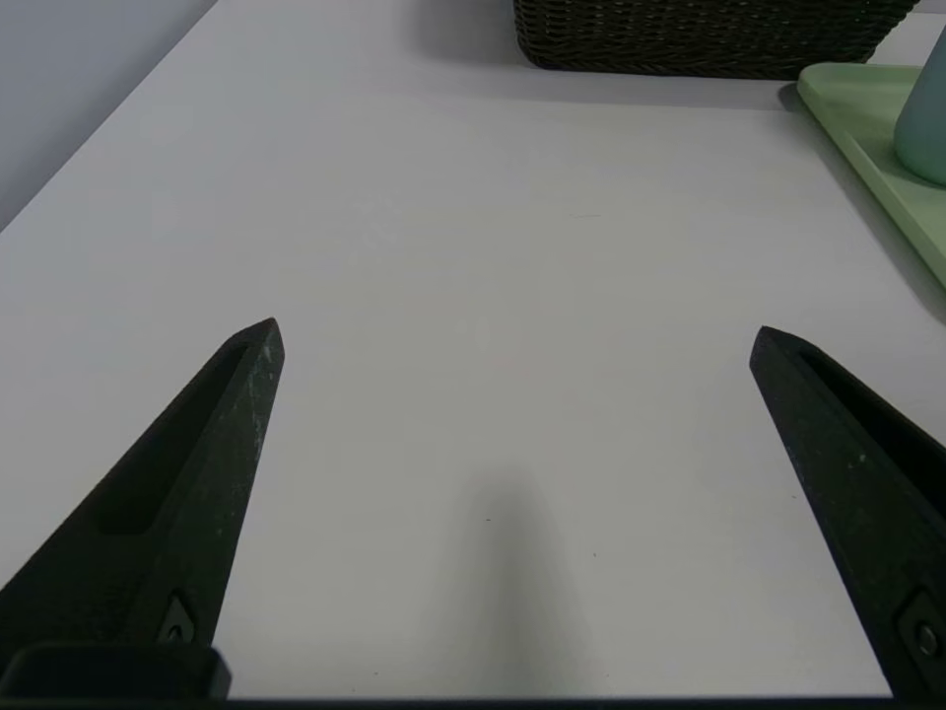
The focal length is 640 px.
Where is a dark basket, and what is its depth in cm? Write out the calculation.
Position in the image: (701, 37)
Edge pixels: (518, 39), (881, 39)
Span in the image = 881 - 518 = 363 px
Actual span ~ 23.7 cm
Distance from the camera = focal length * actual span / span in the image = 640 * 23.7 / 363 = 41.8 cm
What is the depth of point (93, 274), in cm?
27.6
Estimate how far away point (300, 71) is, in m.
0.43
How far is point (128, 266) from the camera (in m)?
0.28
